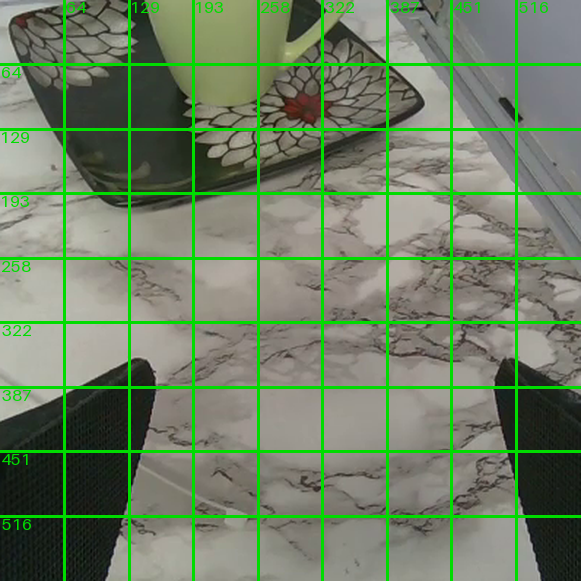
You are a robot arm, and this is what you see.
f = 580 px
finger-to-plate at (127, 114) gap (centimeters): 25
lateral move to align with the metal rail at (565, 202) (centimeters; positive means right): 15
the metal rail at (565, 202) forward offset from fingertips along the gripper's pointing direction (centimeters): 19
